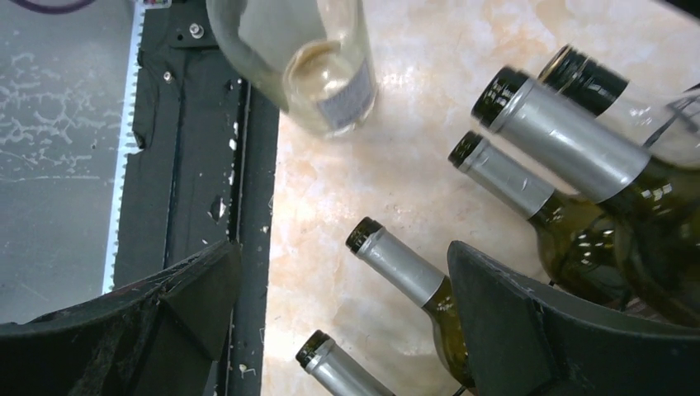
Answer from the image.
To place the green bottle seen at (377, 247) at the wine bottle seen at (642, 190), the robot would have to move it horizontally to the right in the image.
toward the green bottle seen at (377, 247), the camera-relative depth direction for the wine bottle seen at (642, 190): farther
